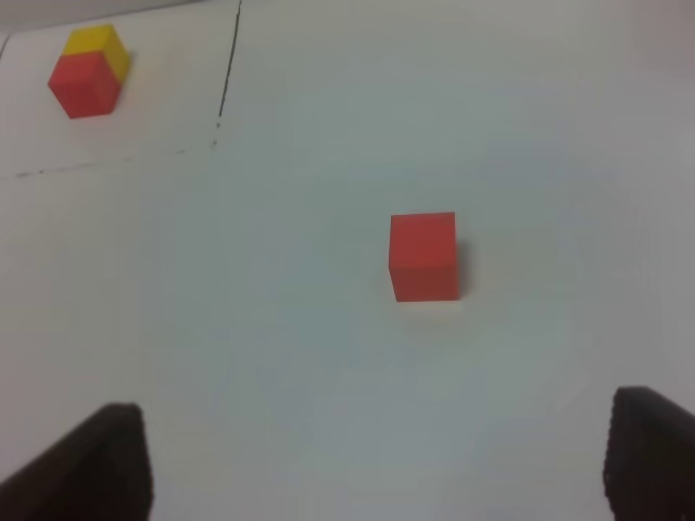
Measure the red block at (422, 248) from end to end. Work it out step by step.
Physical size ≈ 5.5 cm
Edge pixels: (421, 214), (425, 301)
Size in pixels = √((425 − 421)² + (301 − 214)²) = 87 px
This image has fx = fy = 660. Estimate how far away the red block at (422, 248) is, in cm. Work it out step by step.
Depth = focal length × physical size / size in pixels = 660 × 5.5 / 87 = 41.7 cm
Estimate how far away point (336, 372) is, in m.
0.402
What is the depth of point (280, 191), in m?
0.506
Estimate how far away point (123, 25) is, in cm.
69.4
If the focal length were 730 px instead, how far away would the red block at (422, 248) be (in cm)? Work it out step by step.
Depth = focal length × physical size / size in pixels = 730 × 5.5 / 87 = 46.1 cm
